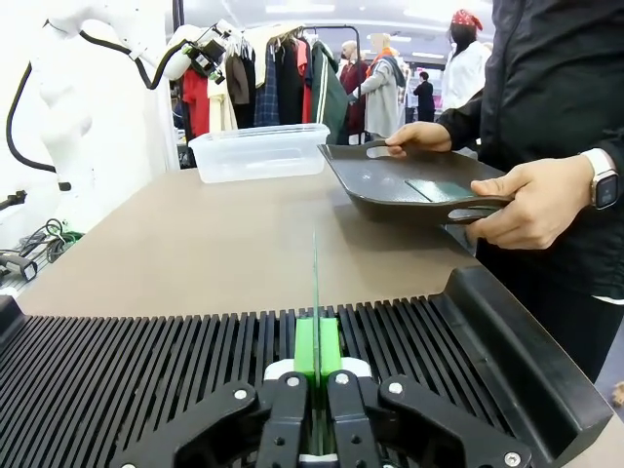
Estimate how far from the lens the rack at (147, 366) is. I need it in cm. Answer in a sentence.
Relative to the camera, the rack at (147, 366) sits at a depth of 22.3 centimetres.
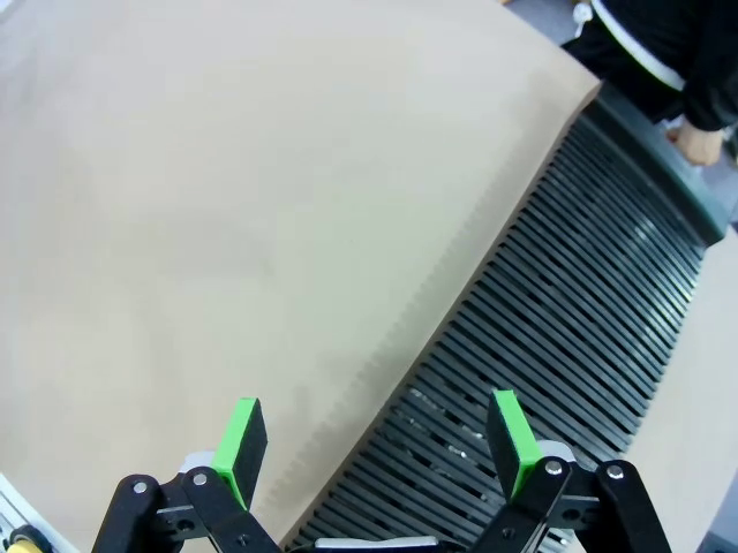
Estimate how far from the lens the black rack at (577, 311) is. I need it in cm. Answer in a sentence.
Relative to the camera, the black rack at (577, 311) sits at a depth of 25.2 centimetres.
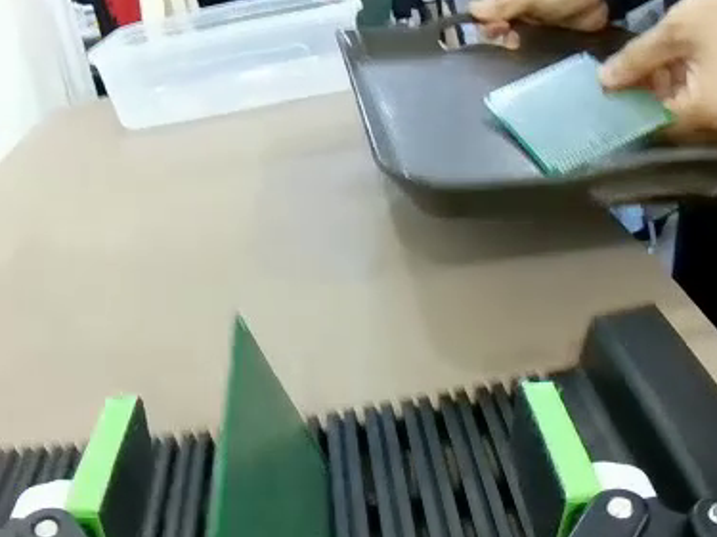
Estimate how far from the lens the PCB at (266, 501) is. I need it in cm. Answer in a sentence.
Relative to the camera, the PCB at (266, 501) sits at a depth of 18.7 centimetres.
